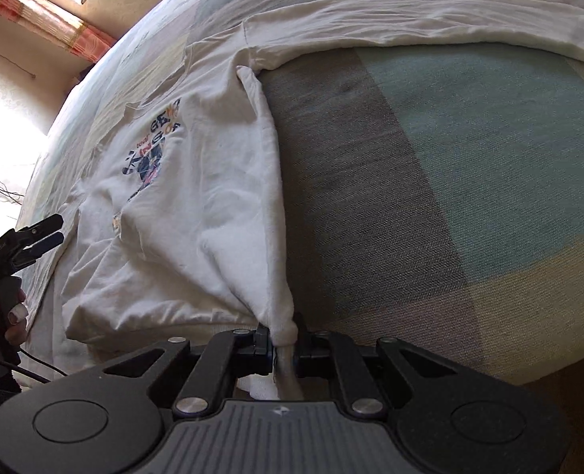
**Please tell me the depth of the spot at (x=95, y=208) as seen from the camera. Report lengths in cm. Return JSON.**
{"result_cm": 37.8}

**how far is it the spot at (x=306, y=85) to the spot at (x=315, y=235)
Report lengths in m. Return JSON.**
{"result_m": 0.149}

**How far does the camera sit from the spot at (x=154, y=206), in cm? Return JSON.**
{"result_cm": 22.4}

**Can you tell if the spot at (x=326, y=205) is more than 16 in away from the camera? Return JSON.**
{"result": false}

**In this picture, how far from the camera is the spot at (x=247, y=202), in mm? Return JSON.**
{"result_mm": 198}

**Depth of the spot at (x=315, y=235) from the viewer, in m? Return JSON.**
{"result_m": 0.200}

